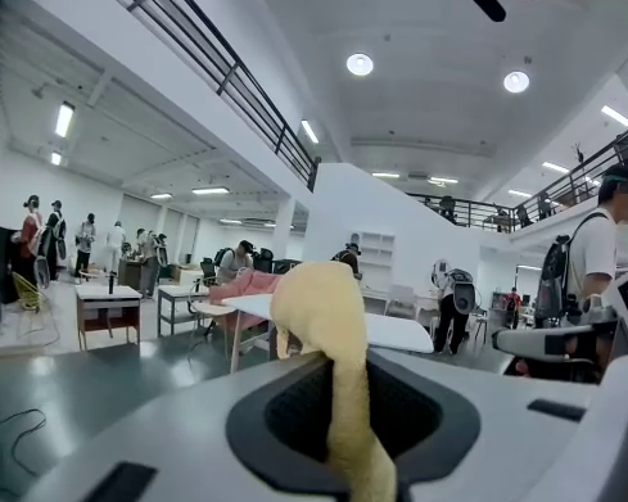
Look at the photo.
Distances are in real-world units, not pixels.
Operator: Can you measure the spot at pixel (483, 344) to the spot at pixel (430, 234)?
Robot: Approximately 253.0 centimetres.
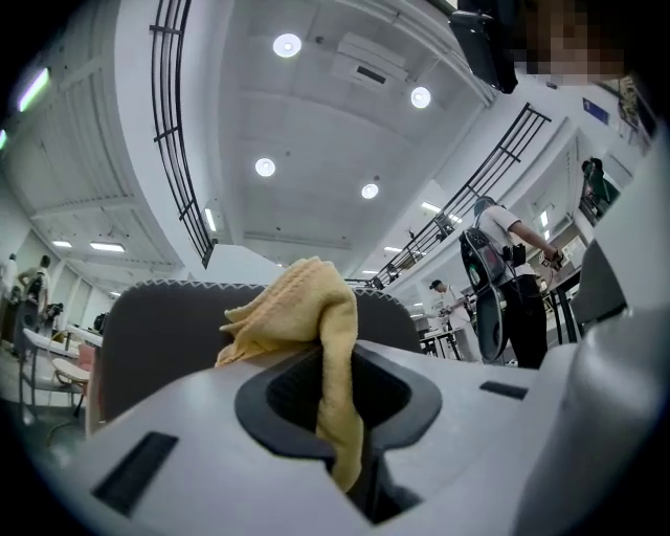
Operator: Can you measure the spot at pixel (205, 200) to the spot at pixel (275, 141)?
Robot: Approximately 256.1 centimetres.
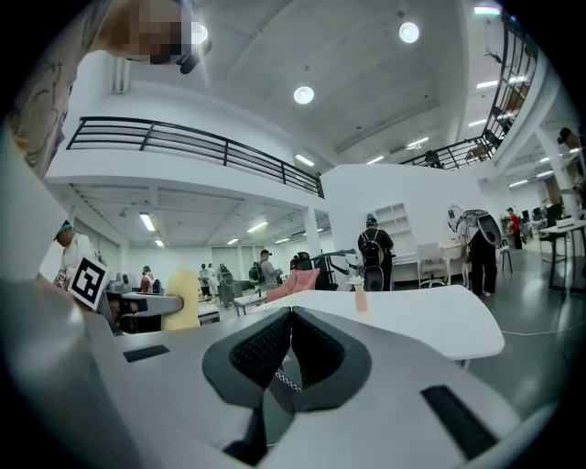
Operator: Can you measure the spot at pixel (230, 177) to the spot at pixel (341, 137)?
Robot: Approximately 579.0 centimetres.
